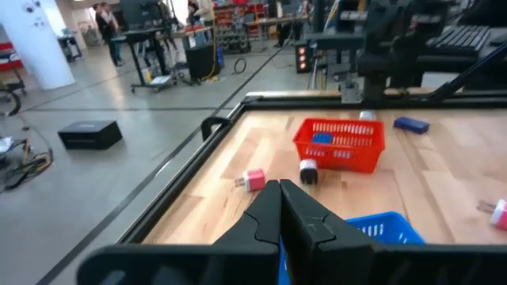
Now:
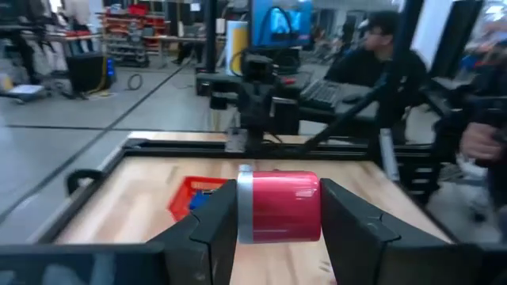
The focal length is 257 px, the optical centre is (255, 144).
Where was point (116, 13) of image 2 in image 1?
[221, 5]
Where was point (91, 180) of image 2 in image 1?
[221, 126]
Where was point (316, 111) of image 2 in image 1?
[449, 58]
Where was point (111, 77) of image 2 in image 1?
[220, 64]
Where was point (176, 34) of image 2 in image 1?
[275, 16]
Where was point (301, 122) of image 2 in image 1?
[424, 74]
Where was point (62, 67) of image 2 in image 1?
[183, 59]
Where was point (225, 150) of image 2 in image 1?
[342, 101]
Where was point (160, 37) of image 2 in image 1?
[260, 21]
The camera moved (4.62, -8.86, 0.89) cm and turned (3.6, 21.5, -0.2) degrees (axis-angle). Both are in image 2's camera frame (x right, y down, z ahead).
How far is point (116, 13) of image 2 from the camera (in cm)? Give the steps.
In image 1: (221, 5)
Lens distortion: small
Without the rotation = (221, 5) rotated by (-3.6, -21.5, 0.2) degrees = (116, 9)
Shift in y = 9 - 13 = -4 px, too small to triangulate
Estimated depth ≈ 450.8 cm
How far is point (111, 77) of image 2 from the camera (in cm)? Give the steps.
In image 1: (220, 64)
Lens distortion: small
Without the rotation = (220, 64) rotated by (-3.6, -21.5, 0.2) degrees = (113, 72)
Shift in y = 72 - 77 = -5 px, too small to triangulate
Estimated depth ≈ 399.9 cm
